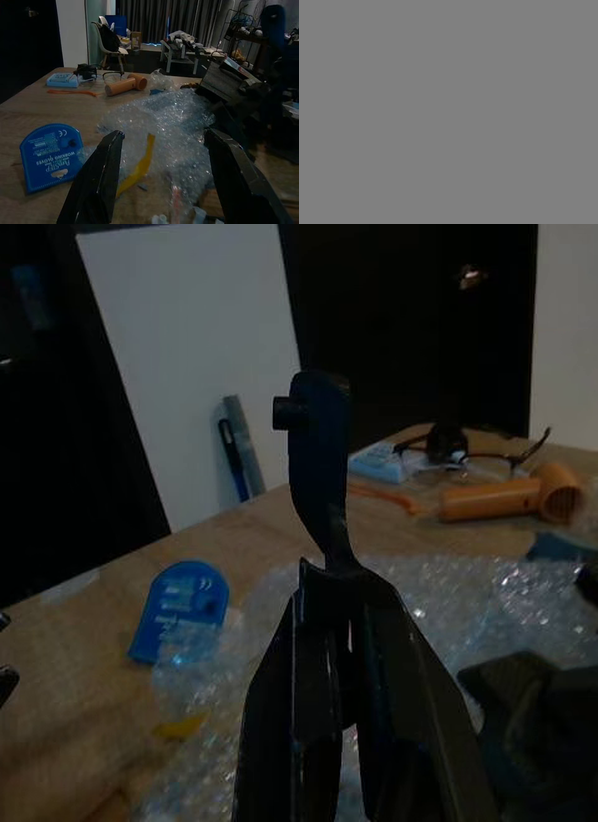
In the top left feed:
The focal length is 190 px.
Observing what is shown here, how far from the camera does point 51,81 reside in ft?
1.65

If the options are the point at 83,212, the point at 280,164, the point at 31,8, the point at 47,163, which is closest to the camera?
the point at 83,212

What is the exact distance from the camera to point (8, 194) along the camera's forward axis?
0.22m

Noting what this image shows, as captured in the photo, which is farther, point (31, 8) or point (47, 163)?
point (31, 8)

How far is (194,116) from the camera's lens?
0.999ft

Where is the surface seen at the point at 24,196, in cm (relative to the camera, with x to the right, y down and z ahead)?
(-14.5, 9.8, 21.8)

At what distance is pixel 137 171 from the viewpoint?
219mm

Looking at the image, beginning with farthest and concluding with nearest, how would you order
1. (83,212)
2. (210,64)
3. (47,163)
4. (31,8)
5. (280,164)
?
(31,8) > (210,64) > (280,164) > (47,163) > (83,212)

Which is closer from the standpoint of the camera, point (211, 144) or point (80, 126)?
point (211, 144)

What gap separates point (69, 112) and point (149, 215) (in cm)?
27.5

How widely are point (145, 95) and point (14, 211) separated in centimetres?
36.5

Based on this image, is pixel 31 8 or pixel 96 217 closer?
pixel 96 217

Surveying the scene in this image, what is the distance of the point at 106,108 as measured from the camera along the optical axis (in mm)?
427

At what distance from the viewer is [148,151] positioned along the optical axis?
231 millimetres

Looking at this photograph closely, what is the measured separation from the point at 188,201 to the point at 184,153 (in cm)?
5.7

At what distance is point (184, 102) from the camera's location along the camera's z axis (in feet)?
1.04

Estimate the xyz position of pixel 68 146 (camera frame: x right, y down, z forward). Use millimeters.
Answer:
(-109, 47, 253)

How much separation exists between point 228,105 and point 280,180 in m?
0.13

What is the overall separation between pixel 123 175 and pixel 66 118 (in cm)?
21.5

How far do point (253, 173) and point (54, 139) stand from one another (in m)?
0.24

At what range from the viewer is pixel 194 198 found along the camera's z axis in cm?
22.3

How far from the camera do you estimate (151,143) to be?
237 millimetres

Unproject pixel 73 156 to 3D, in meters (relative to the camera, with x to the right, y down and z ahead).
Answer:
(-0.101, 0.060, 0.250)
